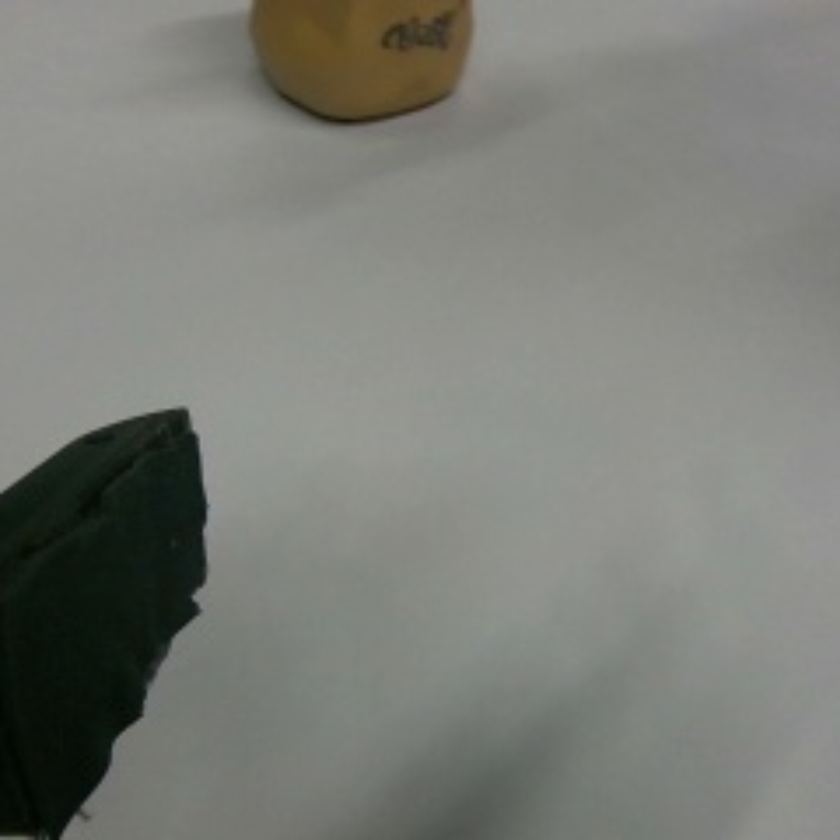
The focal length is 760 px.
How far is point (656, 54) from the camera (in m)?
0.371
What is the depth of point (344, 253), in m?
0.234
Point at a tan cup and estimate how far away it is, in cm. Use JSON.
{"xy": [362, 54], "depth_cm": 26.0}
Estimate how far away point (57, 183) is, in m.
0.231
